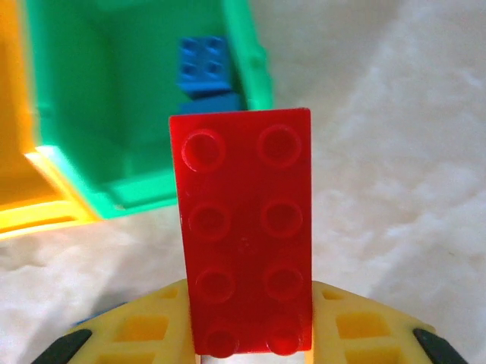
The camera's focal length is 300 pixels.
farther object (the spot at 281,277 | the spot at 291,11): spot at 291,11
lens-to-eight-stud brick @ 243,227 distance (centimetres): 7.5
farther object (the spot at 185,116 | the spot at 309,64): spot at 309,64
distance from camera to the spot at 79,52 (centimetres): 19.0
the spot at 343,280 range from camera (centimetres): 20.6
